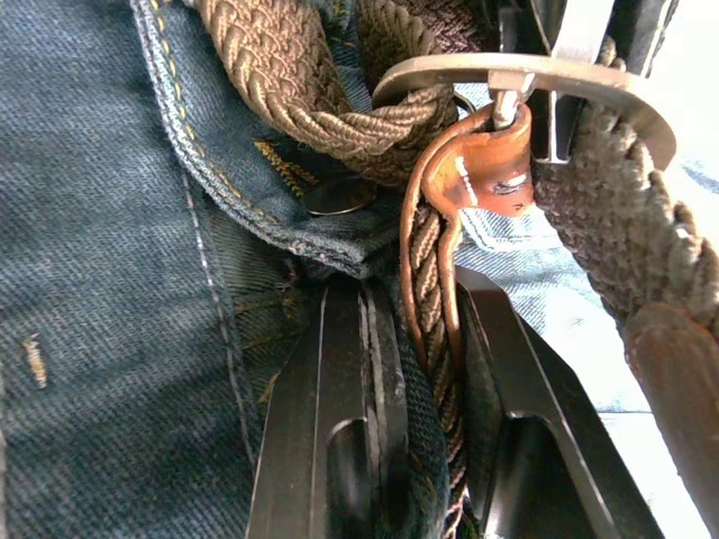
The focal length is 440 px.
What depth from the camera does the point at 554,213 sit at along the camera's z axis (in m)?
0.084

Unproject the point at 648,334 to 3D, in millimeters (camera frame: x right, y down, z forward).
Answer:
(42, 10, 63)

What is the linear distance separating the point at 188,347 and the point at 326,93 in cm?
5.9

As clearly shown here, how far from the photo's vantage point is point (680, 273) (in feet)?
0.203

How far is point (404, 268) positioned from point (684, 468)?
1.89 inches

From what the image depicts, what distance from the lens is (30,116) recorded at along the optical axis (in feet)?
0.279

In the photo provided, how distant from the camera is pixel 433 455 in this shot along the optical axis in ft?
0.233

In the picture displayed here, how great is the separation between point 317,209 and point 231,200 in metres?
0.018

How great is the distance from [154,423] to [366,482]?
0.129ft

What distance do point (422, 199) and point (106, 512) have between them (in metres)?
0.071

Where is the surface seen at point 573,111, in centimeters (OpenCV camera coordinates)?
(3.5, -2.5, 7.1)

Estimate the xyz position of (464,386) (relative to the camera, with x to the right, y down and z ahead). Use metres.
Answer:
(0.017, 0.019, 0.071)

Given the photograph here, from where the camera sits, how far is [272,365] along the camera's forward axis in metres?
0.088

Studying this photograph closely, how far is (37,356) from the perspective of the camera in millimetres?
72

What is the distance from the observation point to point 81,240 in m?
0.081

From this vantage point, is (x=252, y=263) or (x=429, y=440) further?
(x=252, y=263)

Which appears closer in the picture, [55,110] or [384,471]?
[384,471]

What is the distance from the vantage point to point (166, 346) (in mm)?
81

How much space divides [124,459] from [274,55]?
7.9 cm

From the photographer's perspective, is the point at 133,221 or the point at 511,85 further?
the point at 133,221

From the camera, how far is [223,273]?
0.298 ft
